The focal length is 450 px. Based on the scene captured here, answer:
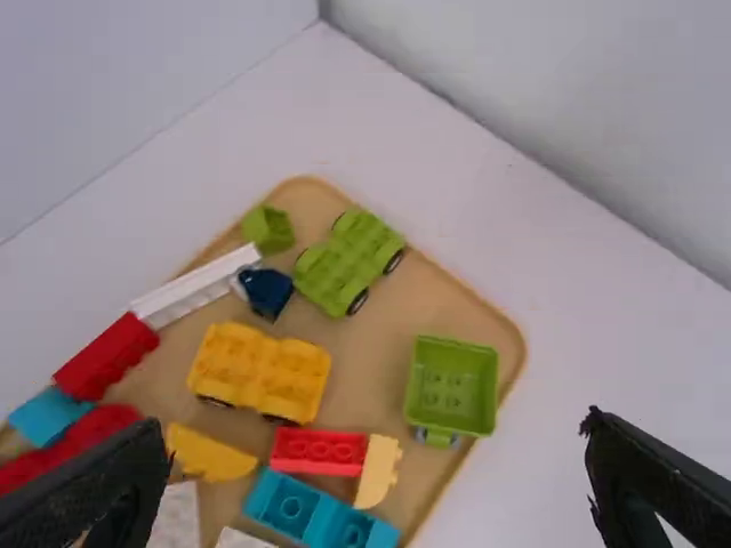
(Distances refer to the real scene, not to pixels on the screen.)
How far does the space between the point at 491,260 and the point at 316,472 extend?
0.237 metres

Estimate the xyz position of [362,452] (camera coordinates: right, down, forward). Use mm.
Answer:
(-9, 123, 313)

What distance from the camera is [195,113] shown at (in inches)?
17.65

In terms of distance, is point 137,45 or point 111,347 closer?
point 111,347

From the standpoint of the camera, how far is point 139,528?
0.274 feet

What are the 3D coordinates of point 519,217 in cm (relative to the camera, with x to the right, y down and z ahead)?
(14.2, -6.0, 43.9)

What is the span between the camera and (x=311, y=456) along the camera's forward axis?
1.013 ft

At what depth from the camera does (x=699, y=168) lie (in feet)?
1.291

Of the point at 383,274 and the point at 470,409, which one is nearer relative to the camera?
the point at 470,409

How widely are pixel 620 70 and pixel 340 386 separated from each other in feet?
1.168

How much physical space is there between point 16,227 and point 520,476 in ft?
1.501

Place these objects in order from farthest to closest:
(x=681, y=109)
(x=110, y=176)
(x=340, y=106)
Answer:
(x=340, y=106) → (x=110, y=176) → (x=681, y=109)

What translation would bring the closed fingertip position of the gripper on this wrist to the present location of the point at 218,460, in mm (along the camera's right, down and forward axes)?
(-104, 86, 199)

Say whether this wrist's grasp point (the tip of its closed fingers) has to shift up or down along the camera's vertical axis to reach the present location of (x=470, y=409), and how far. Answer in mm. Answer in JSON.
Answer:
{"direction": "down", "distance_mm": 63}

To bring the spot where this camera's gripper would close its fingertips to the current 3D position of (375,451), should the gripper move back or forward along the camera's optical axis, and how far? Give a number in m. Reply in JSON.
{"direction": "forward", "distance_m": 0.208}

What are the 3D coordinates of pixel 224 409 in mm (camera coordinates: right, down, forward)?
(-113, 98, 332)

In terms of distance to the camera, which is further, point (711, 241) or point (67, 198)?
point (711, 241)

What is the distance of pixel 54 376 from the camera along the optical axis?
0.984ft

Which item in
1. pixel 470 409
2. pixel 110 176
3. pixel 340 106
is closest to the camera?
pixel 470 409

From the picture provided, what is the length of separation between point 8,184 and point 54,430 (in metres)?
0.198

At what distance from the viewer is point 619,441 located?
0.082 meters

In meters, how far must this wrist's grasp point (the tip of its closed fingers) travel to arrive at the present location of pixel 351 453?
0.232

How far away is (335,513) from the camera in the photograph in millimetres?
292

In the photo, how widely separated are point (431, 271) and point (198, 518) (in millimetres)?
258

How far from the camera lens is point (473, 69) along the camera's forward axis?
1.542ft

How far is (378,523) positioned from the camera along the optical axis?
285mm

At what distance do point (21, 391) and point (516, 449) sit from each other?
375 mm
